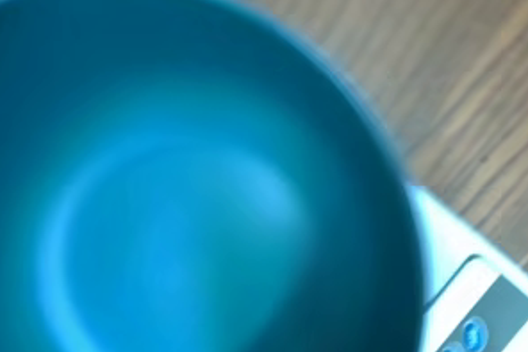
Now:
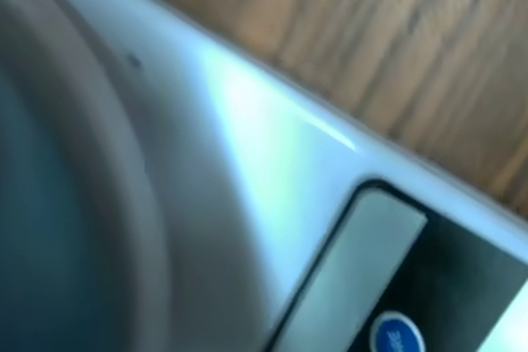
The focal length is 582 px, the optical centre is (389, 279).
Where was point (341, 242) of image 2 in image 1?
[455, 281]
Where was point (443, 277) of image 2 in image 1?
[500, 305]
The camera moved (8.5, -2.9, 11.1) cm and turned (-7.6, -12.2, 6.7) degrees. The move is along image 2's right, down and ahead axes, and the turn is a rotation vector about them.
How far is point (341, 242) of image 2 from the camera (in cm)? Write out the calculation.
In image 1: (455, 281)
Lens distortion: small
Without the rotation = (455, 281) rotated by (7.6, 12.2, -6.7) degrees = (582, 186)
Disparity in x = 582 - 341 = 241 px
Pixels from centre = 582 - 389 = 193 px
Depth = (focal length * move right - pixels from centre * move ahead) / disparity = (582 * 8.5 - 193 * 11.1) / 241 = (4947 - 2142.3) / 241 = 2804.7 / 241 = 11.6 cm
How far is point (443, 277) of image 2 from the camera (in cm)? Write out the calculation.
In image 1: (500, 305)
Lens distortion: small
Without the rotation = (500, 305) rotated by (7.6, 12.2, -6.7) degrees = (635, 205)
Disparity in x = 635 - 443 = 192 px
Pixels from centre = 635 - 389 = 246 px
Depth = (focal length * move right - pixels from centre * move ahead) / disparity = (582 * 8.5 - 246 * 11.1) / 192 = (4947 - 2730.6) / 192 = 2216.4 / 192 = 11.5 cm
